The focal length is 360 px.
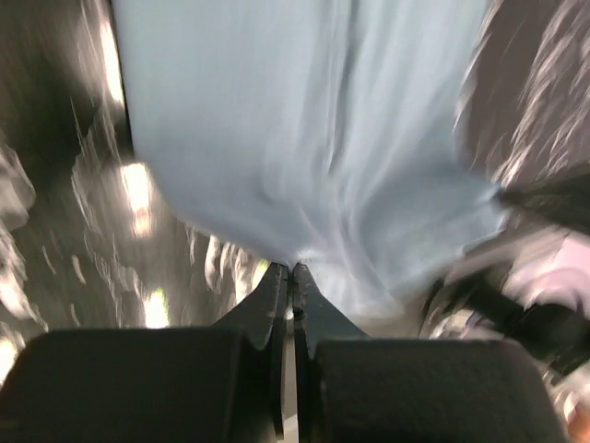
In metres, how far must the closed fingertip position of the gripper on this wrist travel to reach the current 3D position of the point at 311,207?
0.10

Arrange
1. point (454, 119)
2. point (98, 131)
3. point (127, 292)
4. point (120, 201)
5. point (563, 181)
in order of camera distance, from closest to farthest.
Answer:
point (98, 131) → point (120, 201) → point (127, 292) → point (563, 181) → point (454, 119)

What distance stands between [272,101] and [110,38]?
0.08 metres

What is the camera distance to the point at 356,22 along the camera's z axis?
0.21 metres

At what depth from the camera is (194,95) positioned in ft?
0.59

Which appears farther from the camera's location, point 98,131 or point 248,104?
point 248,104

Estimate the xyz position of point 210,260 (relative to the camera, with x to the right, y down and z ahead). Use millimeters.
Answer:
(-55, 23, 232)

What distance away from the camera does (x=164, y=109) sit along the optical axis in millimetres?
174

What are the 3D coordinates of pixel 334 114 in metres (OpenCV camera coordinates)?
(0.024, -0.070, 0.230)

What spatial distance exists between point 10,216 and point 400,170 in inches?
9.79

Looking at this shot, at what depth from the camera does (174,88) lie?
17.2 centimetres

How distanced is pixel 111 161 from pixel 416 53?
0.21 meters

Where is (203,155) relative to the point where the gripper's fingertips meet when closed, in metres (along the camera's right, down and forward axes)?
(-0.049, -0.057, 0.046)

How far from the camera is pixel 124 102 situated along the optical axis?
16.5cm

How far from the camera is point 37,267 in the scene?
175 mm

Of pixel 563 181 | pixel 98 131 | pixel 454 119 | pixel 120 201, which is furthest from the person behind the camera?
pixel 454 119

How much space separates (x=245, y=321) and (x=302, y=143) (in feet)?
0.53

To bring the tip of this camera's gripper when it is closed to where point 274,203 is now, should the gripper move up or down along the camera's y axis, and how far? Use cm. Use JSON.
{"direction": "up", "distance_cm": 3.3}

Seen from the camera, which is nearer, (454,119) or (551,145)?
(454,119)

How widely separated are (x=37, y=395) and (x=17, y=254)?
17.6 cm

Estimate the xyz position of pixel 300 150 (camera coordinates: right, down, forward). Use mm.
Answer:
(2, -47, 228)

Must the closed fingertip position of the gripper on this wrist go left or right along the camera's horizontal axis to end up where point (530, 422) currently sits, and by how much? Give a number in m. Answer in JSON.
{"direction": "right", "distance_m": 0.021}

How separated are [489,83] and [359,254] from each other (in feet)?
0.63

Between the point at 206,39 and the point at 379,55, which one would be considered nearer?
the point at 206,39

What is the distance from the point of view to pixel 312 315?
0.293ft

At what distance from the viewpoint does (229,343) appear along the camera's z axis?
35 millimetres

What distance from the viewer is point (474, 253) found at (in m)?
0.46
